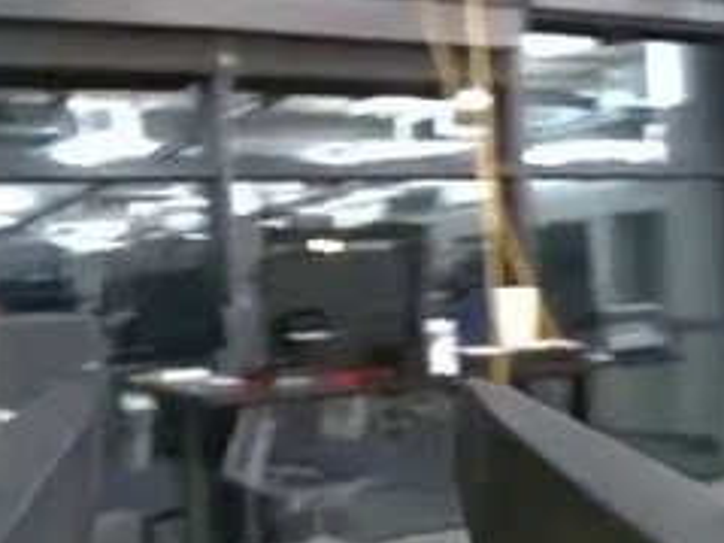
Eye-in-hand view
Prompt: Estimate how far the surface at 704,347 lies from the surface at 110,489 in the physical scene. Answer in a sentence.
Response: A straight line from the surface at 110,489 to the surface at 704,347 would be 9.7 ft long.

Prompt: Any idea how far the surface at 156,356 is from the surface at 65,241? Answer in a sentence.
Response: A string stretched from the surface at 156,356 to the surface at 65,241 would measure 1.8 ft.

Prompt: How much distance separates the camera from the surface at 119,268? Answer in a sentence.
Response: The surface at 119,268 appears at a camera distance of 12.1 ft.

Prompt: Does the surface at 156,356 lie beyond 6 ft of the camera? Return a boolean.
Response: True

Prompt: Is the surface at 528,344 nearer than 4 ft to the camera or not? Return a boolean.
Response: False

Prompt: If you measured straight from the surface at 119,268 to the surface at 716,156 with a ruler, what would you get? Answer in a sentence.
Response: The surface at 119,268 and the surface at 716,156 sit about 9.8 ft from each other.

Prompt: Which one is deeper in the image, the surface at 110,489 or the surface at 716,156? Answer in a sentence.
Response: Measured from the camera, the farther of the surface at 716,156 and the surface at 110,489 is the surface at 716,156.

